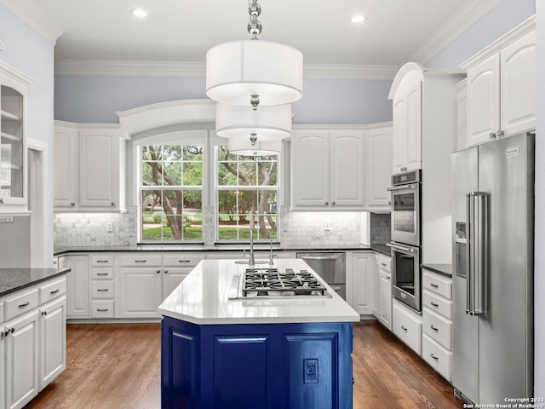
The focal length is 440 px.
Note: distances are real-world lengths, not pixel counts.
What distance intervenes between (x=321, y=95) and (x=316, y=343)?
4445mm

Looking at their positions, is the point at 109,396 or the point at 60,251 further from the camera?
the point at 60,251

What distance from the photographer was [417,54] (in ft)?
17.7

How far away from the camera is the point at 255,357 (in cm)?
220

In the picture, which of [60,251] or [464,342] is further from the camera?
[60,251]

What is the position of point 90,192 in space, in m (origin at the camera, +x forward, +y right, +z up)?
(5.55, -2.32, 0.16)

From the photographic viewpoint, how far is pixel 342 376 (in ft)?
7.25

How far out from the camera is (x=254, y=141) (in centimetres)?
290

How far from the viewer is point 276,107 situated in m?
2.76

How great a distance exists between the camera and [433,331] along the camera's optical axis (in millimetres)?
3668

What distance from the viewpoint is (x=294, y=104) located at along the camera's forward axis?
6016 millimetres

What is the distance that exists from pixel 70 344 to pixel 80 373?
928 mm

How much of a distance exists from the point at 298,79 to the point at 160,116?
13.3 ft

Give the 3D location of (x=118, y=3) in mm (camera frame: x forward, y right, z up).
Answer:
(4094, -1444, 1884)

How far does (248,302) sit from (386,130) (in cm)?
377

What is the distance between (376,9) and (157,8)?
211 cm

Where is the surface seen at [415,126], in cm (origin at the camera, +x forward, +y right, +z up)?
(412, 135, 74)

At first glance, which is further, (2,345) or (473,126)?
(473,126)

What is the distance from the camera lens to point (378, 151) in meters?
5.62

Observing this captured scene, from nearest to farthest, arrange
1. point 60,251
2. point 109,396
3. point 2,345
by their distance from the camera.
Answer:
point 2,345 → point 109,396 → point 60,251

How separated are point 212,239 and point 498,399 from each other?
408cm

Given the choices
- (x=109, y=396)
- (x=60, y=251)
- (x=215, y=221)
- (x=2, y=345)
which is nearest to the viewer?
(x=2, y=345)

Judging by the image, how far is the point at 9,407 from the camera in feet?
9.12
